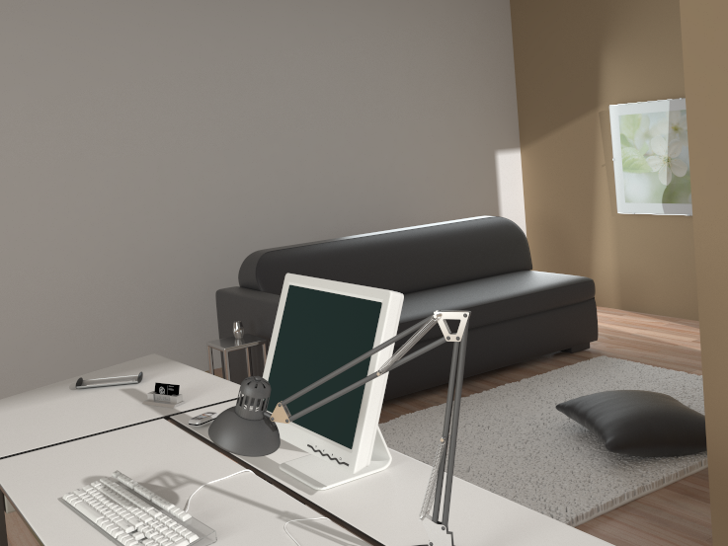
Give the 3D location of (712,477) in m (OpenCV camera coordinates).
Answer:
(1.09, 0.63, 2.79)

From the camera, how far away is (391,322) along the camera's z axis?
72.6 inches

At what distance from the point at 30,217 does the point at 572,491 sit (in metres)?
3.49

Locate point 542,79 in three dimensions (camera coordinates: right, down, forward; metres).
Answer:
(1.46, -1.58, 6.97)

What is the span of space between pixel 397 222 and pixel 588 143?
1.61m

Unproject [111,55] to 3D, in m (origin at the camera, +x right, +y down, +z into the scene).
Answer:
(-1.59, -1.36, 5.35)

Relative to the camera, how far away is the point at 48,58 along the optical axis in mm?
5143

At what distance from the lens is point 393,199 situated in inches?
261

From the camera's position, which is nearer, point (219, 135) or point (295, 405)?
point (295, 405)

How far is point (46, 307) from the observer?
208 inches

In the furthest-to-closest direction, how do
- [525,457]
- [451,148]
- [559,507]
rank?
1. [451,148]
2. [525,457]
3. [559,507]

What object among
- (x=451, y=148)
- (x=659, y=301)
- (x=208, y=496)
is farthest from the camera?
(x=451, y=148)

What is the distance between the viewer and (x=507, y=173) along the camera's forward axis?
7.26 m

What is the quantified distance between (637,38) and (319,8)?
231 cm

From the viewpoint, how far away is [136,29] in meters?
5.42

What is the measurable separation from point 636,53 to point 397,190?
2019mm

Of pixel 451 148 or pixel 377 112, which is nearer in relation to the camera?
pixel 377 112

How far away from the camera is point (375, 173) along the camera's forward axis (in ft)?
21.4

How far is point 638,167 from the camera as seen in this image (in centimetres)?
630

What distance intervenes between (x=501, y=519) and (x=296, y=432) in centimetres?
52

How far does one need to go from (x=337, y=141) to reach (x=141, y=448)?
14.0 feet

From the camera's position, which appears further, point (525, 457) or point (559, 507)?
point (525, 457)

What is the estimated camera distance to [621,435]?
3624 millimetres
